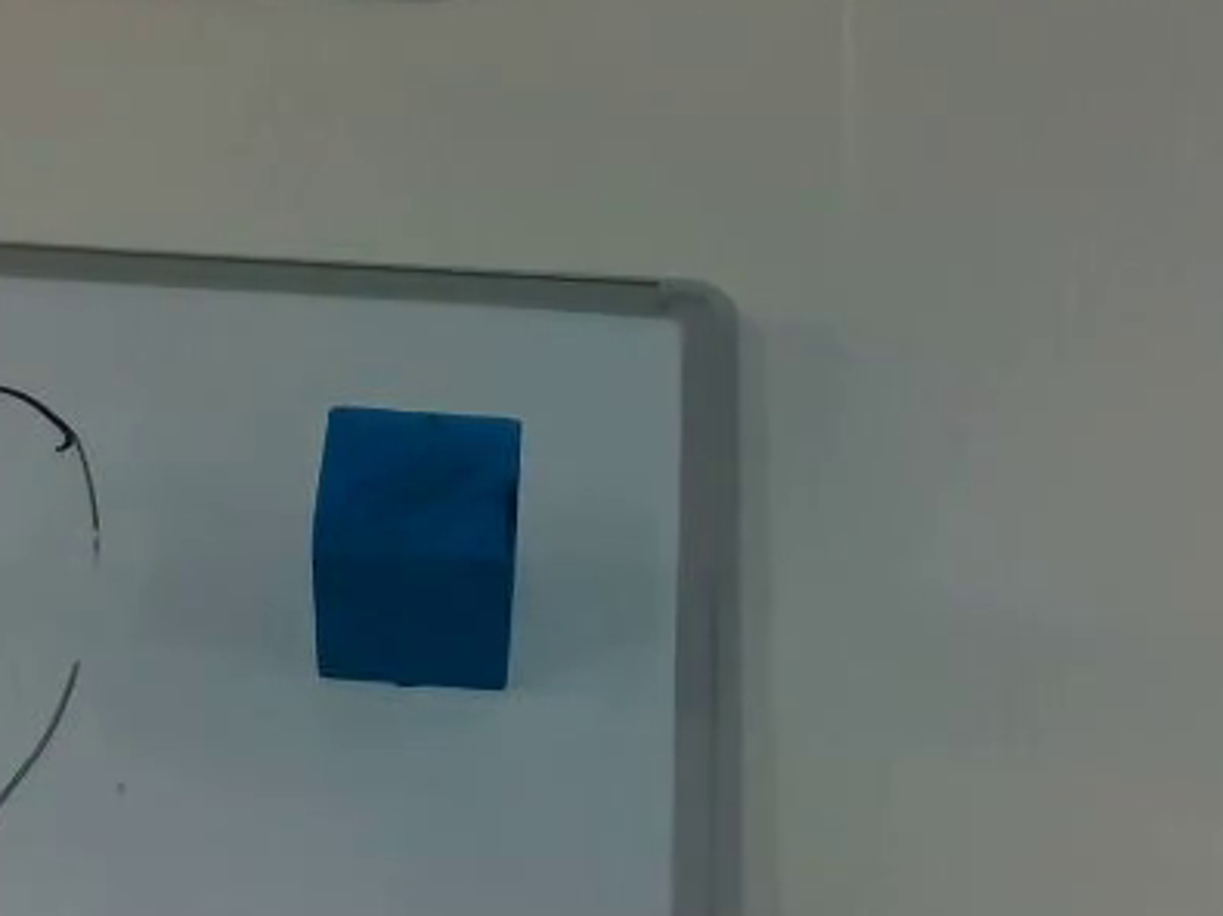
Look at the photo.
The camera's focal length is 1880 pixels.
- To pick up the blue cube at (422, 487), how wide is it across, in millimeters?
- 47 millimeters.
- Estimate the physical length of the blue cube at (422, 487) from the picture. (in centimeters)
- 6.8 centimeters.
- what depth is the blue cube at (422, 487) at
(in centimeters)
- 45.5 centimeters.
